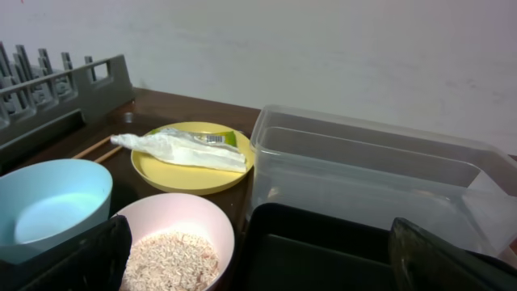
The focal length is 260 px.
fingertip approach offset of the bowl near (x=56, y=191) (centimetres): 18.2
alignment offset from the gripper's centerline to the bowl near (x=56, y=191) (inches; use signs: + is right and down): (-9.3, 4.2)
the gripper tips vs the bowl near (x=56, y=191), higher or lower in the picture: lower
